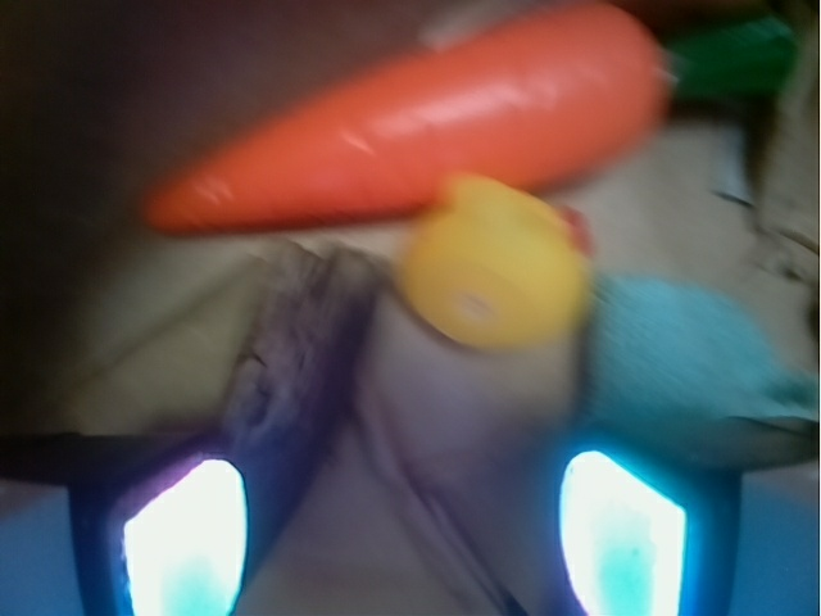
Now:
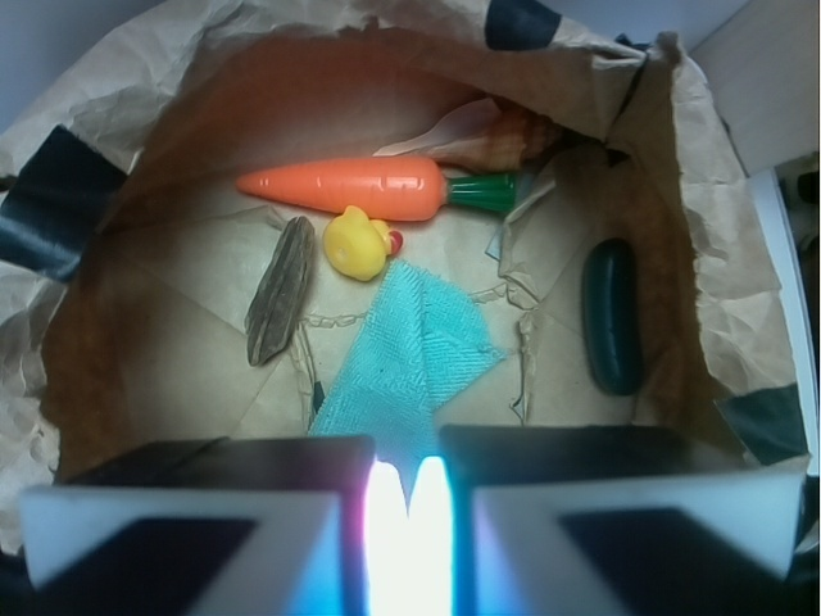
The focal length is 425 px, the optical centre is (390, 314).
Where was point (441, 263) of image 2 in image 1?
[650, 243]
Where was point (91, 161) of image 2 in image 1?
out of view
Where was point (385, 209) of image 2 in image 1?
[543, 160]
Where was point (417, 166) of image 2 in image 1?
[592, 23]
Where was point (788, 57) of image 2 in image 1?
out of view
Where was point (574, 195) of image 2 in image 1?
out of view
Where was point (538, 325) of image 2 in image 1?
out of view
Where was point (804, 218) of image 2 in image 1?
out of view
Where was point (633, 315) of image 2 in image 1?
out of view
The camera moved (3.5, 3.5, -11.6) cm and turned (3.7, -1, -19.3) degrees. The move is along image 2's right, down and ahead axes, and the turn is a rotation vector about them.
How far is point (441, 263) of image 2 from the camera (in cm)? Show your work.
Match in image 1: (650, 243)
Lens distortion: too large to triangulate
Estimated depth ≈ 20.6 cm
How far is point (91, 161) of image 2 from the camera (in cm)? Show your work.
Match in image 1: out of view, so can't triangulate
Estimated depth ≈ 11.0 cm
